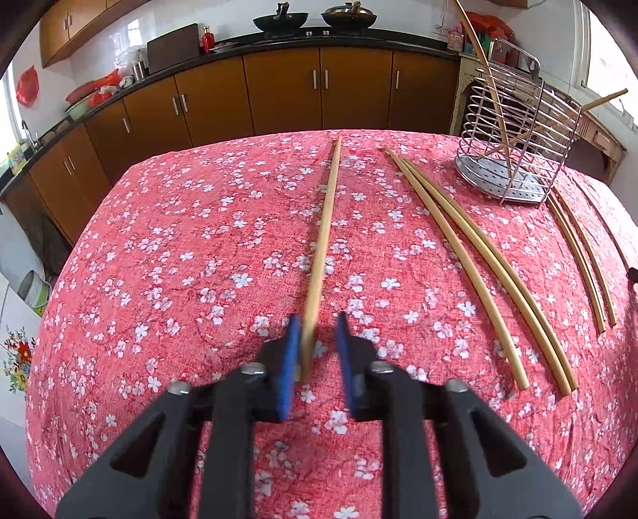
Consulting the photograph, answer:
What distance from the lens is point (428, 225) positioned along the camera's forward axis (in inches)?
6.84

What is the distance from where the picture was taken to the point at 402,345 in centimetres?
11.8

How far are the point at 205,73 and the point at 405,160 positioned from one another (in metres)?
1.21

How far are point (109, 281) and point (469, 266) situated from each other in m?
0.27

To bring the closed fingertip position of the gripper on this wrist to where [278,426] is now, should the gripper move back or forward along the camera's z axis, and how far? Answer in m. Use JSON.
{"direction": "back", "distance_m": 0.036}

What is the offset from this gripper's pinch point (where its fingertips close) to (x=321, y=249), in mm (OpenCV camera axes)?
(2, -41, 24)

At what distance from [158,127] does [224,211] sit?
1.36 m

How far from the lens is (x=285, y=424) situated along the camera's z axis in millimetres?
95

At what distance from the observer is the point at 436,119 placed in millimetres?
1154

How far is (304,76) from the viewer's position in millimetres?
958

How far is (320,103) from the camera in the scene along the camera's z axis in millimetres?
1085

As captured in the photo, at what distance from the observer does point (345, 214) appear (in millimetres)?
182

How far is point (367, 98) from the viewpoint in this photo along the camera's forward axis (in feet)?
3.51

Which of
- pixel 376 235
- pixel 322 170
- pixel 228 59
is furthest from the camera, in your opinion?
pixel 228 59

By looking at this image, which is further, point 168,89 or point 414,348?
point 168,89

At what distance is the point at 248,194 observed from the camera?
0.20 m

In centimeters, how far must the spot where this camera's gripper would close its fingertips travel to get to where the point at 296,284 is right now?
2.8

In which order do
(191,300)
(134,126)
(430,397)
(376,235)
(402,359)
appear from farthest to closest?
1. (134,126)
2. (376,235)
3. (191,300)
4. (402,359)
5. (430,397)

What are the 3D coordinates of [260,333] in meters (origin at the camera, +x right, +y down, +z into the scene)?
(-0.031, 0.040, 0.125)

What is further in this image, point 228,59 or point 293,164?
point 228,59

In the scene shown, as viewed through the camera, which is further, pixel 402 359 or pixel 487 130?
pixel 487 130

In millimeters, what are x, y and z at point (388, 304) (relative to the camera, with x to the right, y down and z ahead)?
(40, 25, 134)

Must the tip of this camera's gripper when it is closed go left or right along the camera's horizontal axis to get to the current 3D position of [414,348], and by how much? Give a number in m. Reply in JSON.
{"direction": "right", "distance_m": 0.051}

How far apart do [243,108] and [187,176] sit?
1099 millimetres

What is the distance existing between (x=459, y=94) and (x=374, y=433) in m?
1.50

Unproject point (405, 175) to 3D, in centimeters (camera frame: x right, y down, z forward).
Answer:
(8.2, -7.9, 21.2)

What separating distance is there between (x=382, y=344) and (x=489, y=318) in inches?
2.89
